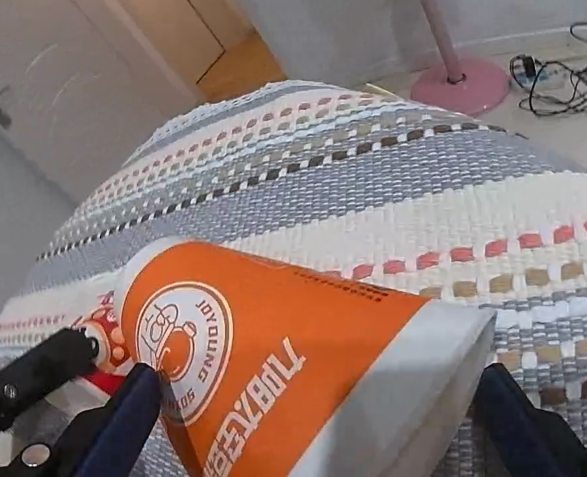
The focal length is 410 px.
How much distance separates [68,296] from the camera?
0.909 feet

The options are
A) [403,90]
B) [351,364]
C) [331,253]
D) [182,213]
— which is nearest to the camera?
[351,364]

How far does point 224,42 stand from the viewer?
10.088 ft

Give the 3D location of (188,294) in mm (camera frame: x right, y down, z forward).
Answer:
(-32, 16, 119)

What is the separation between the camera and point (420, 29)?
4.615ft

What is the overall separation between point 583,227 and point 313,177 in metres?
0.131

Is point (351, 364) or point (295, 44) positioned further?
point (295, 44)

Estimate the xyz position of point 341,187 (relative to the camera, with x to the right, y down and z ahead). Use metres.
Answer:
(0.022, -0.024, 0.194)

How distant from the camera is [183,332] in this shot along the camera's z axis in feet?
0.367

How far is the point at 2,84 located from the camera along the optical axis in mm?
1269

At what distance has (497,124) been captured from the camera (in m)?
1.145

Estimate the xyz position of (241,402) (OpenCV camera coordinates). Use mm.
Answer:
(-13, 40, 93)

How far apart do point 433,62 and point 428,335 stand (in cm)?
169.3

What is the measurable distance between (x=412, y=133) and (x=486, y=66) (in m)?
1.412

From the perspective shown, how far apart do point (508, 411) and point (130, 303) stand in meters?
0.120

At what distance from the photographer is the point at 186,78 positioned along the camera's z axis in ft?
7.799

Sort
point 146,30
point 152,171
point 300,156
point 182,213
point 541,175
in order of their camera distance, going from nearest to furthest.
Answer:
point 541,175 → point 300,156 → point 182,213 → point 152,171 → point 146,30

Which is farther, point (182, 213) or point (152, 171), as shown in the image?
point (152, 171)

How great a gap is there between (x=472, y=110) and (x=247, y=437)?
135.1 centimetres

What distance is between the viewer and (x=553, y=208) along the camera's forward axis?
13.0 centimetres

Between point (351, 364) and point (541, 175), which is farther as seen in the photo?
point (541, 175)

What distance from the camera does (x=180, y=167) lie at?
11.47 inches

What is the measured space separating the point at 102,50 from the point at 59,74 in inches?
12.94
